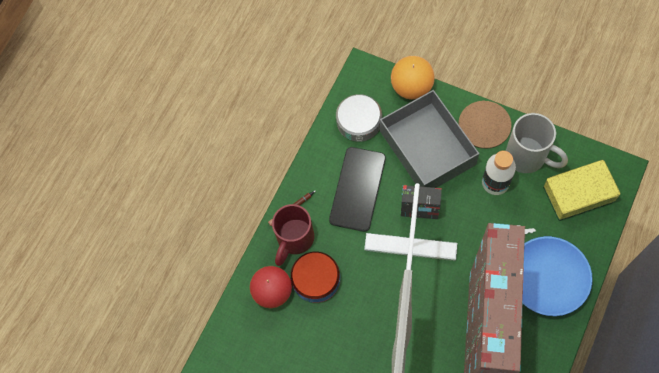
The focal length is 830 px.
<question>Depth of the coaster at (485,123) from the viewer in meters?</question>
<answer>1.54 metres</answer>
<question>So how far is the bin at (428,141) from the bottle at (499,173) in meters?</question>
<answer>0.17 metres</answer>
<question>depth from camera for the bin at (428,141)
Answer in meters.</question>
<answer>1.54 metres</answer>
